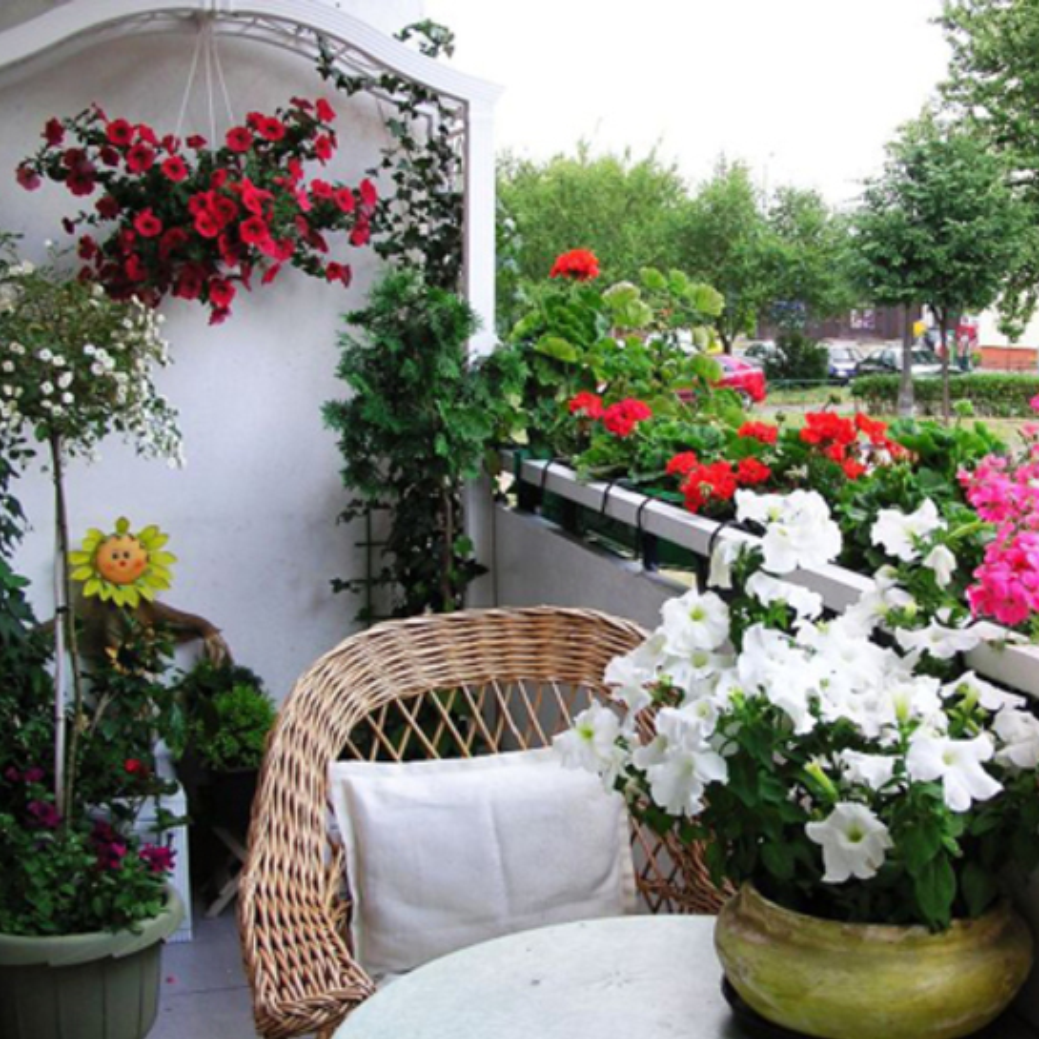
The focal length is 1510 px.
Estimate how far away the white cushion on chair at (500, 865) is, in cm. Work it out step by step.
Endpoints: (344, 867), (634, 867)
Actual span ≈ 36.2 cm
Span in the image = 634 - 344 = 290 px
Depth = focal length × actual span / span in the image = 1510 × 36.2 / 290 = 188.5 cm
